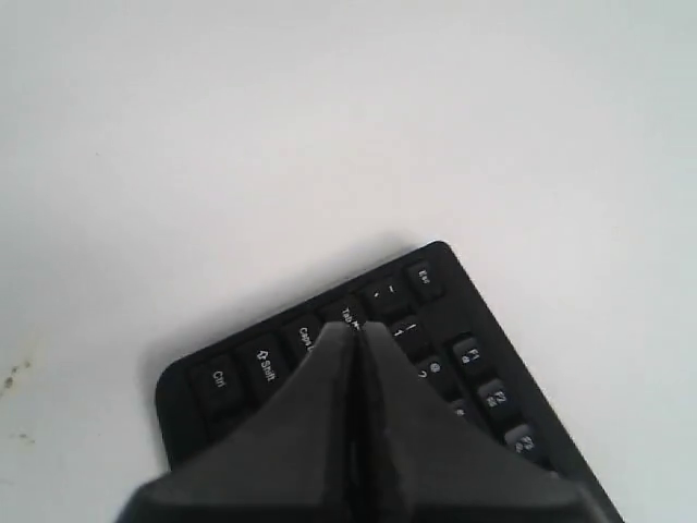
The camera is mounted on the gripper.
Input: Give the along-axis distance from the fingertip plane to the keyboard at (x=422, y=293).
A. 46.3 centimeters B. 10.3 centimeters C. 21.8 centimeters
Output: B. 10.3 centimeters
Input: how far sideways is the keyboard at (x=422, y=293) from the tool tip
A. 3.1 centimeters right B. 3.1 centimeters left
Output: A. 3.1 centimeters right
